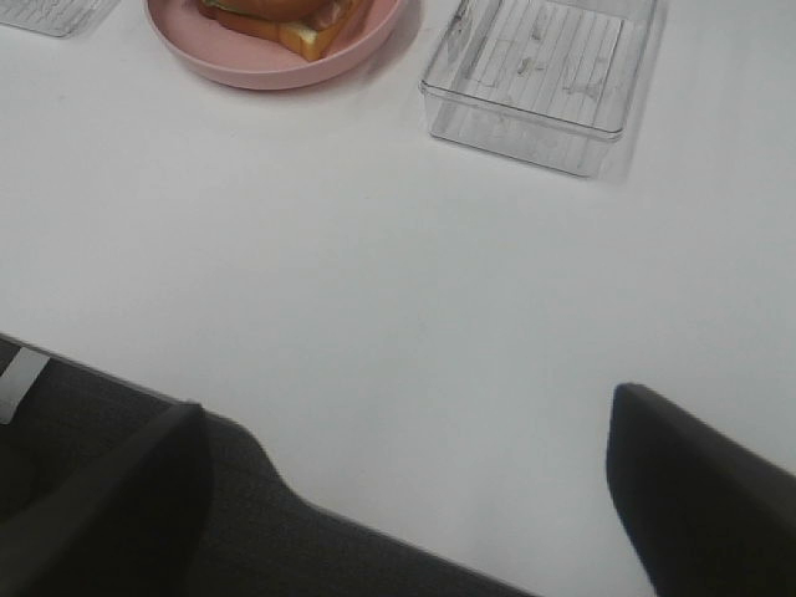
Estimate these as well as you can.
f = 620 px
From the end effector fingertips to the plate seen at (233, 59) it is 42.9 cm.
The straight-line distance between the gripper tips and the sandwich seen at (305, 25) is 41.5 cm.
